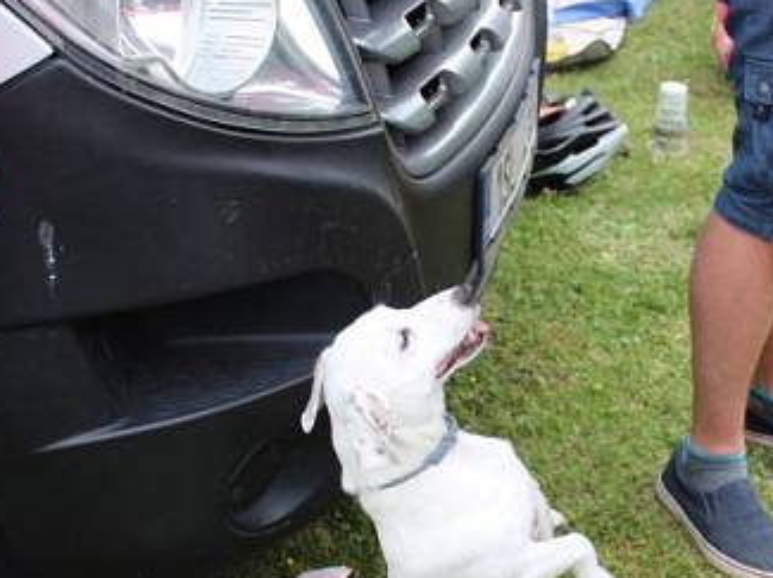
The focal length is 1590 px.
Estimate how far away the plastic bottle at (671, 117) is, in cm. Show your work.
Opposite edges: (672, 79), (670, 154)
True span: about 22.8 cm
Span in the image = sqrt((672 - 670)^2 + (154 - 79)^2) = 75 px
Depth = focal length * true span / span in the image = 1590 * 22.8 / 75 = 483.4 cm
